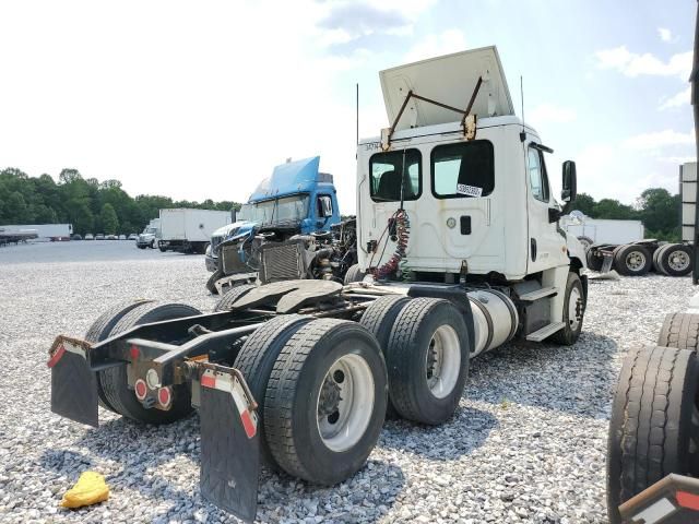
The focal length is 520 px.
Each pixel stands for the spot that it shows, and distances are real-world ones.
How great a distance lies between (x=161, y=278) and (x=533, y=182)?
15.4 meters

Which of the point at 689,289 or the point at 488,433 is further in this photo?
the point at 689,289

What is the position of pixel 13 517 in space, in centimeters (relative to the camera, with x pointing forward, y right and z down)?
(306, -196, 150)

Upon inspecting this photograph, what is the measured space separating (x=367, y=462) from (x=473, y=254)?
3.23 metres

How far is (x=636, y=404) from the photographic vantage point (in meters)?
2.32

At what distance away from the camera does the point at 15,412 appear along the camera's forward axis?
4832 mm

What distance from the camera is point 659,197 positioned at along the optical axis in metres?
76.6

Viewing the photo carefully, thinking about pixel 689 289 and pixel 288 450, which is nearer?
pixel 288 450

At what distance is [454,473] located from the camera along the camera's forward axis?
3527 mm

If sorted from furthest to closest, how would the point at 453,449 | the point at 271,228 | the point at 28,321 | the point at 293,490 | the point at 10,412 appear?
1. the point at 271,228
2. the point at 28,321
3. the point at 10,412
4. the point at 453,449
5. the point at 293,490

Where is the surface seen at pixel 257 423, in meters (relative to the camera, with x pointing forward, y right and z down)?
(2.75, -0.48, 0.85)

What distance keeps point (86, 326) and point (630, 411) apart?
9266 mm

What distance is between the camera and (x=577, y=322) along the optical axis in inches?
301

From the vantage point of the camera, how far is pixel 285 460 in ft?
9.79

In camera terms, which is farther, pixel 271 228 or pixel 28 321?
pixel 271 228

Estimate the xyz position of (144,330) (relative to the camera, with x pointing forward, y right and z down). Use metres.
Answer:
(3.96, -1.55, 0.52)

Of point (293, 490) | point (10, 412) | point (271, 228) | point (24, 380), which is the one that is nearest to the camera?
point (293, 490)

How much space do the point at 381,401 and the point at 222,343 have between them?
118 cm

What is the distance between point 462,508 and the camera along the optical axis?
3094mm

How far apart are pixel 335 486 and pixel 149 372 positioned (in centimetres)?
141

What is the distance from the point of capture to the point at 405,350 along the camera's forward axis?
4.17m

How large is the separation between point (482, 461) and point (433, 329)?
1123 millimetres

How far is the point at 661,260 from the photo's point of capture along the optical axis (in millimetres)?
17203
